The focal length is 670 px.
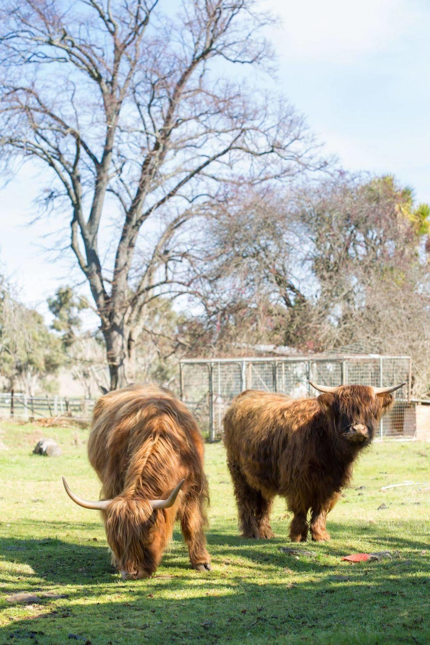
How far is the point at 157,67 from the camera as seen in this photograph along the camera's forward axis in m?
22.1

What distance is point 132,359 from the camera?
23.6 m

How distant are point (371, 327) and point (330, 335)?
1.44 m

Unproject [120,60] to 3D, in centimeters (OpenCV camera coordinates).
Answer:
(-314, -868, 2216)

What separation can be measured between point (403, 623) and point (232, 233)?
67.7 ft

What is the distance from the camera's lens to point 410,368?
18328mm

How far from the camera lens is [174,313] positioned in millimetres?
36031

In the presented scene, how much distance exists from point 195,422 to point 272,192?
1918cm

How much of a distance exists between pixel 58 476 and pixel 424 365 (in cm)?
1215

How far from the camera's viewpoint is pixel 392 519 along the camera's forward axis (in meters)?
8.62

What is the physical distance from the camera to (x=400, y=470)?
13.4 m

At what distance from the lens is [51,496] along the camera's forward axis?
11.1 meters

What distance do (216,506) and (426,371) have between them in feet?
40.2

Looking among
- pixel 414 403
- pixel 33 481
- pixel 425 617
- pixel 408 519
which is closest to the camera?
pixel 425 617

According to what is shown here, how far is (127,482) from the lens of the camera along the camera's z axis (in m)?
5.82

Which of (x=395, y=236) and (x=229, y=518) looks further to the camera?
(x=395, y=236)

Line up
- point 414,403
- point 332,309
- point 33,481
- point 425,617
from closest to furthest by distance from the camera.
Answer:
1. point 425,617
2. point 33,481
3. point 414,403
4. point 332,309

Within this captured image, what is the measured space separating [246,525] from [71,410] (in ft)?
90.2

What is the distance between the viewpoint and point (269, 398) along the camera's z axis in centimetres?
845

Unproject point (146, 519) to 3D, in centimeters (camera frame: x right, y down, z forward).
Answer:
(-56, 161, 545)

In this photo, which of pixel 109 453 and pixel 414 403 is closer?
pixel 109 453

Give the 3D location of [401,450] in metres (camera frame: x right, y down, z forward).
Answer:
(4.45, 3.07, 15.99)

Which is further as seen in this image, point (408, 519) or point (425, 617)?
point (408, 519)
